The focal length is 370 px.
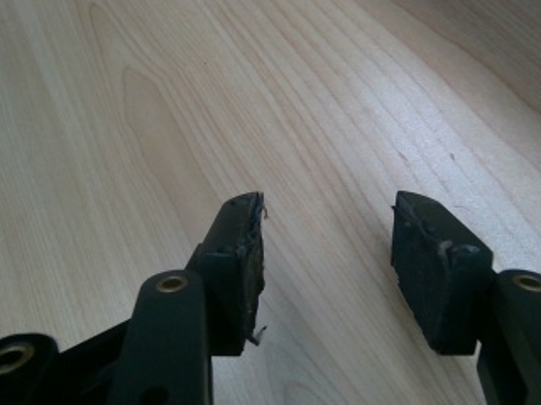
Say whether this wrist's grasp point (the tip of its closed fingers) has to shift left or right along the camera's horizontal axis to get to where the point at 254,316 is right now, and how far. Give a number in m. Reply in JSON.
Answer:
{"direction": "left", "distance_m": 0.021}

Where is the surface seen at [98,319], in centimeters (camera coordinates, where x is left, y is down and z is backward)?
(7.5, 5.2, -16.7)

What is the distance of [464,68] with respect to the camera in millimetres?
135

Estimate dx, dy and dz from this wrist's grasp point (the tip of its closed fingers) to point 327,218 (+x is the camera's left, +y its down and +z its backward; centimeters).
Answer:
(-0.4, 0.0, -2.9)

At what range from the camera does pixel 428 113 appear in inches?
5.36

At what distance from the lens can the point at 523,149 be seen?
0.397ft

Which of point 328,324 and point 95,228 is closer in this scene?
point 328,324

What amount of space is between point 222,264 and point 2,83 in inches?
9.34

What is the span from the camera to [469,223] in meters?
0.12

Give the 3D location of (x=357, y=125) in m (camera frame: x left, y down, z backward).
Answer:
(-0.035, -0.031, -0.145)

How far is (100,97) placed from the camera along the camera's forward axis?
20.2cm

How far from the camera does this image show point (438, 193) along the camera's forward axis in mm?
128

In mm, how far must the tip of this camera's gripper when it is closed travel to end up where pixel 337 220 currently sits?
29

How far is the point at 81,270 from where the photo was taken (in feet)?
0.58

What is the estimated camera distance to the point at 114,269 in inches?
6.72

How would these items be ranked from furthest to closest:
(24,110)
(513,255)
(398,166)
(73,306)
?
(24,110) > (73,306) > (398,166) > (513,255)

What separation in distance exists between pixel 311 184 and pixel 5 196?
0.17 meters

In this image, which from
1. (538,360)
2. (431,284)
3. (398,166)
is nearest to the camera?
(538,360)

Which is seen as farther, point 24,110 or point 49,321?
point 24,110

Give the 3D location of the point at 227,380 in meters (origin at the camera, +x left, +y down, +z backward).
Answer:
(0.016, 0.067, -0.139)

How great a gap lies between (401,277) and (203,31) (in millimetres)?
157

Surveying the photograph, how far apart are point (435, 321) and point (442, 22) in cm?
12.5

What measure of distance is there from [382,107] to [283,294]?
0.273 ft

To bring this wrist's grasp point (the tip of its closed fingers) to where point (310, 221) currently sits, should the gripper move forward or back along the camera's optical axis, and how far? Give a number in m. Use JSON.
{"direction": "forward", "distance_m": 0.031}

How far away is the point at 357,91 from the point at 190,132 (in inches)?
3.09

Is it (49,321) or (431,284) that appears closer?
(431,284)

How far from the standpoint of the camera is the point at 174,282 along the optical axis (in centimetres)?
7.3
